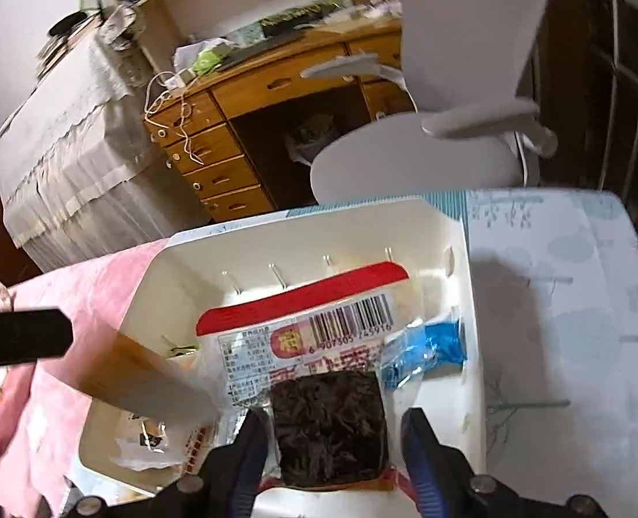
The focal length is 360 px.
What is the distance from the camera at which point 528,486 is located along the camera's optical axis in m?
0.173

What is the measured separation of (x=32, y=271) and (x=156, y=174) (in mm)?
2015

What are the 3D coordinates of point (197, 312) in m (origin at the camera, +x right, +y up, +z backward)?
(-0.144, -0.059, -0.401)

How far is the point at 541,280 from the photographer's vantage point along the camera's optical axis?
10.96 inches

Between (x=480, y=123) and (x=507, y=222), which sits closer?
(x=507, y=222)

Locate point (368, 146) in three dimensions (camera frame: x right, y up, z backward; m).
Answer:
(0.126, 0.298, -0.893)

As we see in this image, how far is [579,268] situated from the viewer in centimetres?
27.2

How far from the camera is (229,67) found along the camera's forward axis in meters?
1.102

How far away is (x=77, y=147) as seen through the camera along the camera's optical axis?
1.273 meters

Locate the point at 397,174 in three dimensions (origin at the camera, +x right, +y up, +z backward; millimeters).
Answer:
(175, 197, -780)

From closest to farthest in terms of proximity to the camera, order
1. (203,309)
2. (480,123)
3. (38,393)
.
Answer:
(203,309) → (480,123) → (38,393)

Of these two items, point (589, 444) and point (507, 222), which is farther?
point (507, 222)

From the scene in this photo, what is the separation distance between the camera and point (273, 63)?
1018mm

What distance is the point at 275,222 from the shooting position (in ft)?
1.039

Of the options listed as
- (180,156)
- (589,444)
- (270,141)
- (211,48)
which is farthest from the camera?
(270,141)

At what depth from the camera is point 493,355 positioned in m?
0.251

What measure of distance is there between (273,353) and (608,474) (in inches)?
9.76

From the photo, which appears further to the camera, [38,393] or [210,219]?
[210,219]

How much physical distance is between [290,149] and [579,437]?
1536 mm

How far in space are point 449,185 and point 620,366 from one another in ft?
1.828

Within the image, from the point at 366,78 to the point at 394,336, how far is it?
3.487ft

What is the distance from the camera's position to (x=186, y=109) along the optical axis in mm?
1171

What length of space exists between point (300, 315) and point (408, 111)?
1.081m
